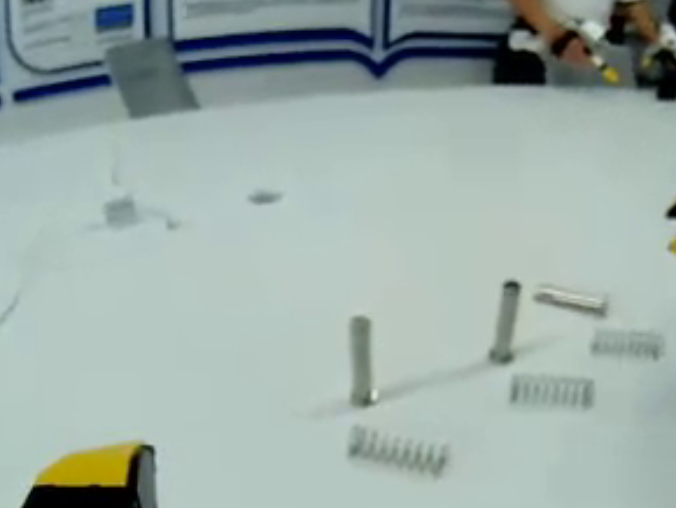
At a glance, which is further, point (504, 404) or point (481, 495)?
point (504, 404)

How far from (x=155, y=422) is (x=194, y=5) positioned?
6.757 ft

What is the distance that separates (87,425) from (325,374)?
161mm

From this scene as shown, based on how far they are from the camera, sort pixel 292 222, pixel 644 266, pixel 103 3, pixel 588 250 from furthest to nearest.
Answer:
1. pixel 103 3
2. pixel 292 222
3. pixel 588 250
4. pixel 644 266

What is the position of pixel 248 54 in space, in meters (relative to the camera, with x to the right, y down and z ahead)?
(-0.429, -0.881, 2.080)

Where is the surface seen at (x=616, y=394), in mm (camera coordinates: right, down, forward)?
(172, 94, 268)

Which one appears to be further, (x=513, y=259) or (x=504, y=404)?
(x=513, y=259)

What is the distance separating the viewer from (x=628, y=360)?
294 millimetres

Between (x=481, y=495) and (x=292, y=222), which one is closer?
(x=481, y=495)

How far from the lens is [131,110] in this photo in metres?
1.304

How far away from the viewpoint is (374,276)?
1.367 ft

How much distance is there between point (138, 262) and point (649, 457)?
44.3 centimetres

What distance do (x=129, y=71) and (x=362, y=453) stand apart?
140.0 cm

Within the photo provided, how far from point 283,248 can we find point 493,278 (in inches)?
7.68

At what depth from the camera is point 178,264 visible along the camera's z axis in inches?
17.64

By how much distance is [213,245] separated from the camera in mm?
478

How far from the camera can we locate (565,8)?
50.82 inches

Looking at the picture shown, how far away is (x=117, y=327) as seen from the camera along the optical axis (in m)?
0.362

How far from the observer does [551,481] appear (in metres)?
0.222

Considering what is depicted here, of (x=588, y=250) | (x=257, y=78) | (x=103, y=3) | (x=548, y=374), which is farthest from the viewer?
(x=257, y=78)

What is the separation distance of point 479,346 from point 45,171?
741 mm

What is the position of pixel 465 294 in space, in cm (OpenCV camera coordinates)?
(10.0, 3.3, 38.4)

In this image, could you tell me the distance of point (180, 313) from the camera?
379mm
